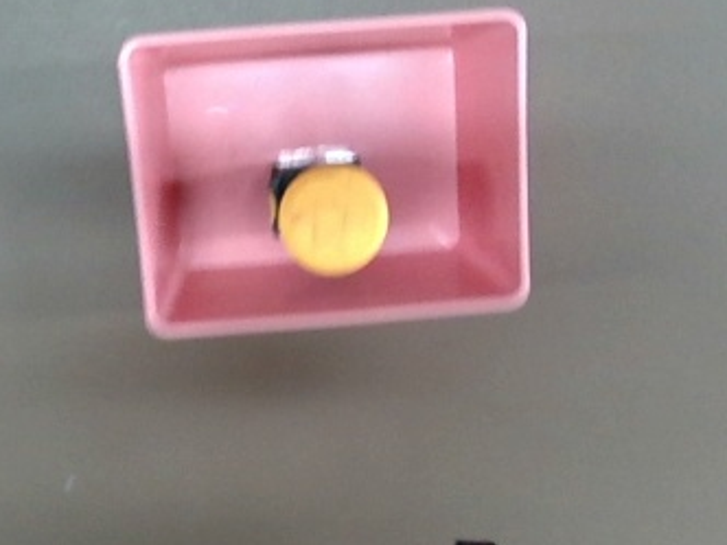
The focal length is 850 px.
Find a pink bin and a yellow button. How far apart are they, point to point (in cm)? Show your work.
Pink bin: at (320, 31), depth ≈ 30.4 cm
Yellow button: at (329, 222), depth ≈ 29.8 cm
Difference in the image plane ≈ 6.9 cm
Depth difference = 30.4 - 29.8 = 0.6 cm
Distance = √(difference in the image plane² + depth difference²) = √(6.9² + 0.6²) = 6.9 cm
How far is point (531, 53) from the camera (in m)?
0.372
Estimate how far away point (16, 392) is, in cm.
39.3
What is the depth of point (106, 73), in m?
0.366
